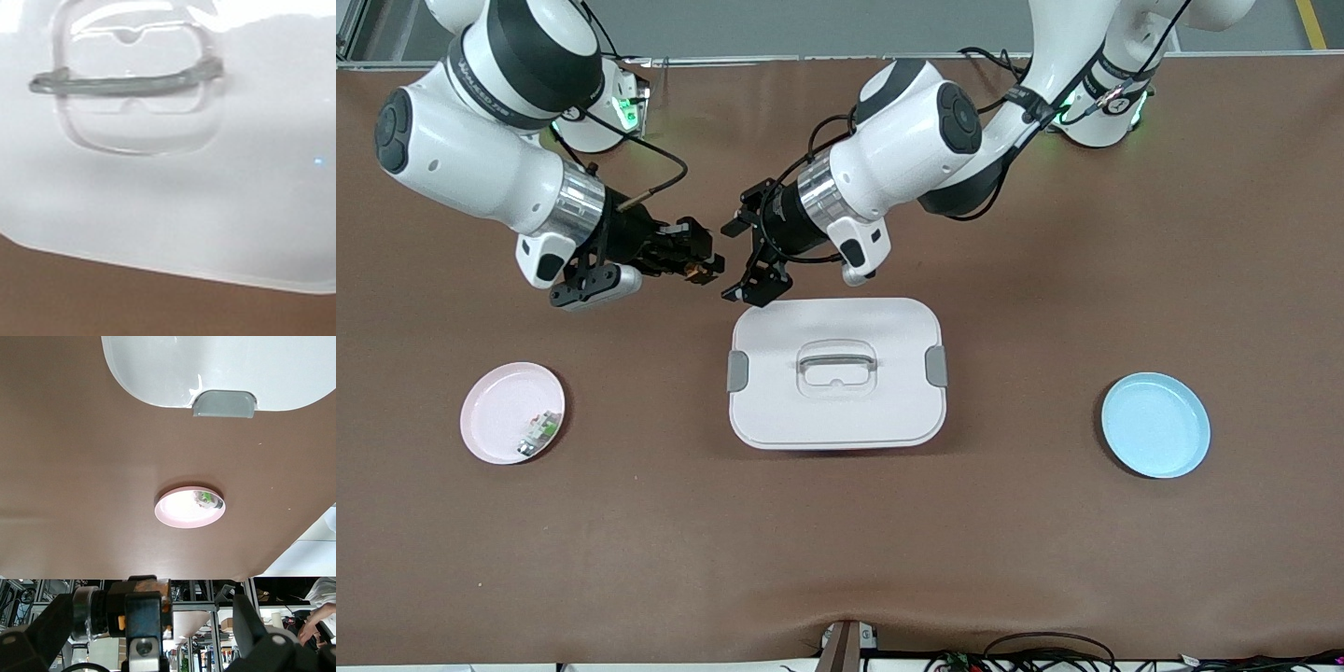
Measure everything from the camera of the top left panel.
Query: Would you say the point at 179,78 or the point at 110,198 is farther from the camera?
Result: The point at 110,198
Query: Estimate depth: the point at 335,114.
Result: 31.5 cm
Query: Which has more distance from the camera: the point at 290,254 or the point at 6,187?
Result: The point at 6,187
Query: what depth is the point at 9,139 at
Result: 45.4 cm
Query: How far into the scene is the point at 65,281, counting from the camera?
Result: 67.3 cm
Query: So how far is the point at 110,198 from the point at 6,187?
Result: 9.3 cm
